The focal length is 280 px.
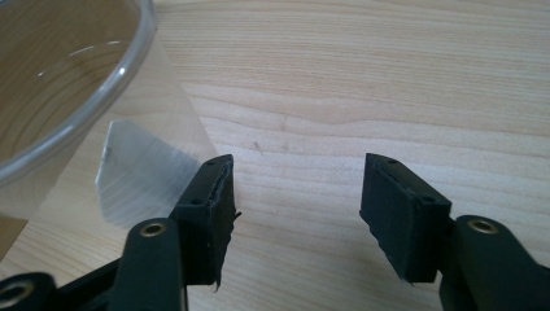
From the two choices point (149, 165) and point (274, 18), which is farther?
point (274, 18)

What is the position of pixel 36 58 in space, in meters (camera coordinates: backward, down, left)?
(-0.151, -0.052, 0.128)

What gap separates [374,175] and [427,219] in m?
0.02

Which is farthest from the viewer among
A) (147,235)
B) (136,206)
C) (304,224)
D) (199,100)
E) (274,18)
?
(274,18)

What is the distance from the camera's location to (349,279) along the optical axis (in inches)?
4.48

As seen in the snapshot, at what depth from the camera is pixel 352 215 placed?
0.413ft

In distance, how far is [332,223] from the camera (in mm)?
126

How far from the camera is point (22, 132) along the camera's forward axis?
5.89 inches

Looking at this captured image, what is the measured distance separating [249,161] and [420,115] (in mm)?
91

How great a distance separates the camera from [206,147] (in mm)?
154

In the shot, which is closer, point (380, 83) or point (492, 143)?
point (492, 143)

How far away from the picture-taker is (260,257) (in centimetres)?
12.5

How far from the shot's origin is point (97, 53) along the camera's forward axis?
7.22 inches

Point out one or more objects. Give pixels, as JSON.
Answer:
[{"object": "cup", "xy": [78, 110]}]

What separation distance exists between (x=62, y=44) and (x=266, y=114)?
0.12 m

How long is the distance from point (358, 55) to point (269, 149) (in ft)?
0.27

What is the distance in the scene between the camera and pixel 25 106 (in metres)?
0.15

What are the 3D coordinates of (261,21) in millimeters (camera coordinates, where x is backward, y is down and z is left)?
(-207, -99, 10)
